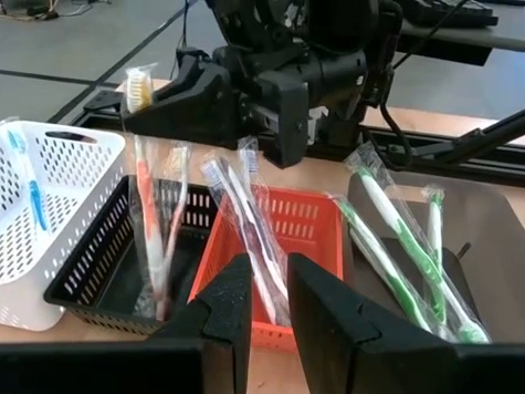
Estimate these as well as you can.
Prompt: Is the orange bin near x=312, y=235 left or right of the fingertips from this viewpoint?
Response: right

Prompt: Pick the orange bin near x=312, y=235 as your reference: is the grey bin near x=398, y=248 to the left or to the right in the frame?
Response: right

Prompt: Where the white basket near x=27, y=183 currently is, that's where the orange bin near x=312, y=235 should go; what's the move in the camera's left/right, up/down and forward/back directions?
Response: left by 29.5 centimetres; up by 5.3 centimetres; forward by 0.1 centimetres

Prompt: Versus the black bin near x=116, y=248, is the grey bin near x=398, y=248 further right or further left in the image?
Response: right

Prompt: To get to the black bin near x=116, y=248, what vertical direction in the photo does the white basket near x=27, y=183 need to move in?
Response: down

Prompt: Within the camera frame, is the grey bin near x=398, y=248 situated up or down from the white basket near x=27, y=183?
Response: down

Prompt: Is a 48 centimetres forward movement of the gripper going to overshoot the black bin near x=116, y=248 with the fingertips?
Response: yep

